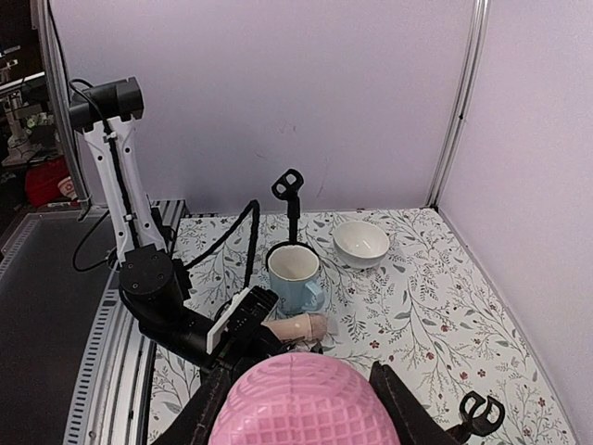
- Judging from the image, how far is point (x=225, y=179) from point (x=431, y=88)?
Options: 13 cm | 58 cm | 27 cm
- 58 cm
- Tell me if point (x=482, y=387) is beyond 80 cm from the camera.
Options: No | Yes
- No
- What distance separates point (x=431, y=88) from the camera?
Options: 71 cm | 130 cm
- 71 cm
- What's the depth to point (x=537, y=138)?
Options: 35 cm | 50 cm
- 50 cm
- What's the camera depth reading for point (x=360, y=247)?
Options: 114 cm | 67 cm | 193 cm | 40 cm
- 67 cm
